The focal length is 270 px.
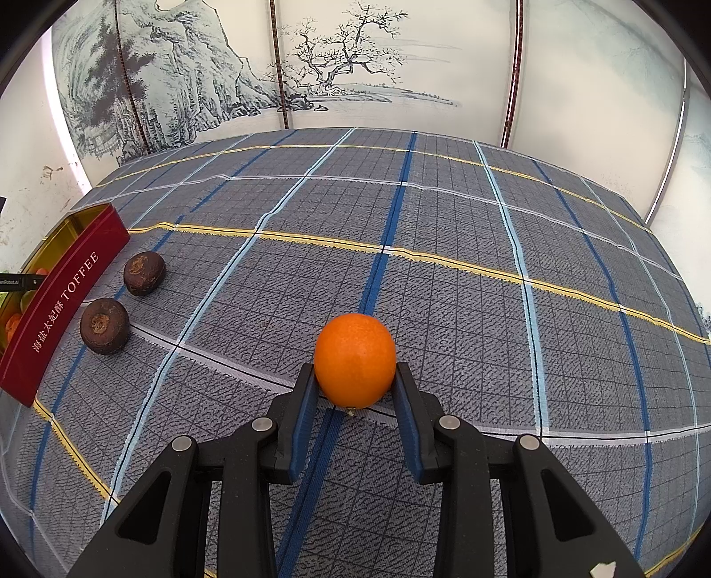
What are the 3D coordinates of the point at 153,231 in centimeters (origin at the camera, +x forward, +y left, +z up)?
(22.7, 21.4, 7.6)

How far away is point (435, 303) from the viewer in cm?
15.6

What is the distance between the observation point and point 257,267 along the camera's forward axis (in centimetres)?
18.2

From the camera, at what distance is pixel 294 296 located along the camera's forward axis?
0.163 metres

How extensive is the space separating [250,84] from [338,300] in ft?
2.061

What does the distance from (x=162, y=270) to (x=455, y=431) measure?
216mm

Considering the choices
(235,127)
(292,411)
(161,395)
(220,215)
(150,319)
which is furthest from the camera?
(235,127)

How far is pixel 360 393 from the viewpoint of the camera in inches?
3.94

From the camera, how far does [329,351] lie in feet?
0.341

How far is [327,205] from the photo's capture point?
230mm

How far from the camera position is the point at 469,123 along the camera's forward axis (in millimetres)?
430

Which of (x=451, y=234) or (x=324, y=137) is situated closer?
(x=451, y=234)

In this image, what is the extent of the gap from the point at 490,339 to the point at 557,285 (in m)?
0.086

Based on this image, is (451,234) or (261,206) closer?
(451,234)

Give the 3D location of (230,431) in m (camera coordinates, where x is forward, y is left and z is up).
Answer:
(0.111, 0.059, -0.062)

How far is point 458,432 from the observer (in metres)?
0.072

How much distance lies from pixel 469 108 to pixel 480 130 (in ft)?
0.168
